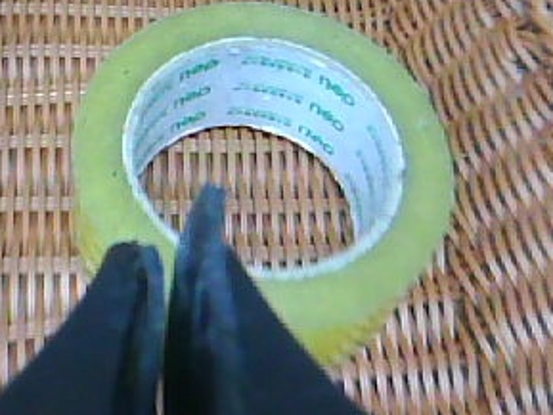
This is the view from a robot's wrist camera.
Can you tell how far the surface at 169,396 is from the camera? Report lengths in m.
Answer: 0.110 m.
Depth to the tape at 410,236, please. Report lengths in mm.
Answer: Looks like 263 mm.
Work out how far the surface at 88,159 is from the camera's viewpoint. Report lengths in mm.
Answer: That's 257 mm.
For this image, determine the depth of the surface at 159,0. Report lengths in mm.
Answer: It's 356 mm away.
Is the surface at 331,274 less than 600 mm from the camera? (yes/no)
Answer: Yes
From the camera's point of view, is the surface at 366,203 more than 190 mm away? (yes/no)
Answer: Yes
